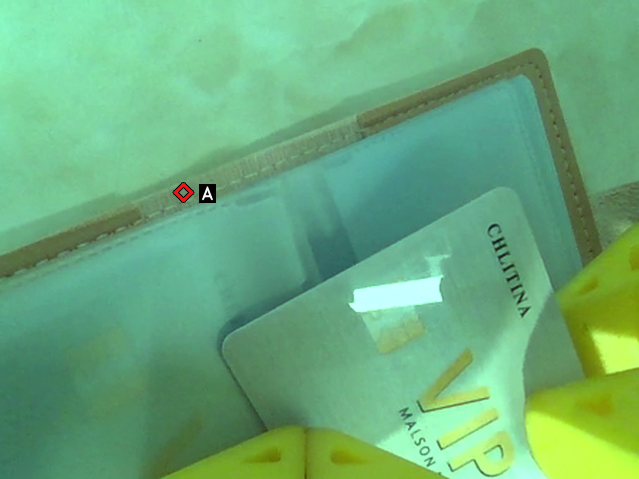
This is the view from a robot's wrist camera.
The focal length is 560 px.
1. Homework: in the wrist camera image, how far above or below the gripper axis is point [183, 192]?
4.1 cm up
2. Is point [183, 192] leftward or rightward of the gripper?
left
